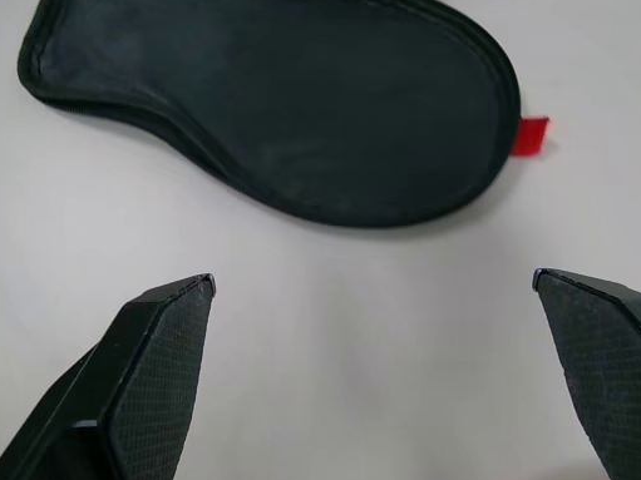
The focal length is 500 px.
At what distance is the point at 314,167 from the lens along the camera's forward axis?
254 millimetres

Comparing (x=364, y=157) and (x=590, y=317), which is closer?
(x=590, y=317)

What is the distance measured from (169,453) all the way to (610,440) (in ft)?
0.23

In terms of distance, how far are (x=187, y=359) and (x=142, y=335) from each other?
1.9 cm

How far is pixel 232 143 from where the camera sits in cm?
25.3

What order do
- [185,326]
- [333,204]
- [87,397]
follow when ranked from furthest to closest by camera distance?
1. [333,204]
2. [185,326]
3. [87,397]

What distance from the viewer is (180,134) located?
25.4cm

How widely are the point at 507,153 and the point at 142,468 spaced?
242 millimetres

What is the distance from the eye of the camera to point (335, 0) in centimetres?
30.8

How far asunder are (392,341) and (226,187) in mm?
114

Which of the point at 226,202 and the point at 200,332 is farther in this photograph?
the point at 226,202

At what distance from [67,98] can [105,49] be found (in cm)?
3.8

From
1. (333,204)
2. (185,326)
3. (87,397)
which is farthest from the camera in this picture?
(333,204)

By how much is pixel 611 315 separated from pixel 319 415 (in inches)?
5.60

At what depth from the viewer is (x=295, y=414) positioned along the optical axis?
197mm

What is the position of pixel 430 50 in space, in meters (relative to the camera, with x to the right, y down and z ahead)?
(0.065, -0.112, 0.294)

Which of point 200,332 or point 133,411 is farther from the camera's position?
point 200,332

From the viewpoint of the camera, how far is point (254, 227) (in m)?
0.24

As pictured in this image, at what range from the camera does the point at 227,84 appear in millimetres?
272

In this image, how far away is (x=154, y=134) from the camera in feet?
0.85

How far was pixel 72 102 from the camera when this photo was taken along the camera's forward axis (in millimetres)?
265

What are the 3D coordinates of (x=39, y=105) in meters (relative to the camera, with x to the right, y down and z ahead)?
(-0.153, -0.073, 0.268)

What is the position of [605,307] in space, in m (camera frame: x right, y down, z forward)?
(0.046, 0.011, 0.080)
